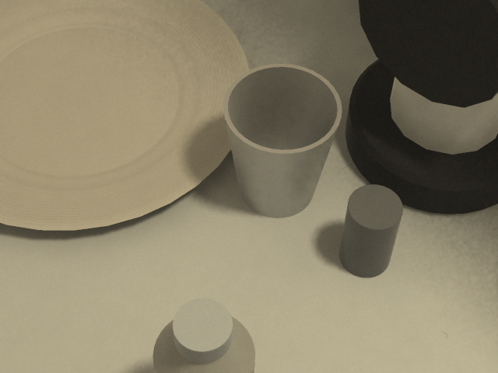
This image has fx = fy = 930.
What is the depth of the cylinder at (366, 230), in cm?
57.9
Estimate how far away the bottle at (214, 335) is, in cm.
49.1
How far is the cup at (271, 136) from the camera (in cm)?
64.7
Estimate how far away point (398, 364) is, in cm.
57.5
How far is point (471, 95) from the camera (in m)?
0.542
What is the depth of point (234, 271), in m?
0.612
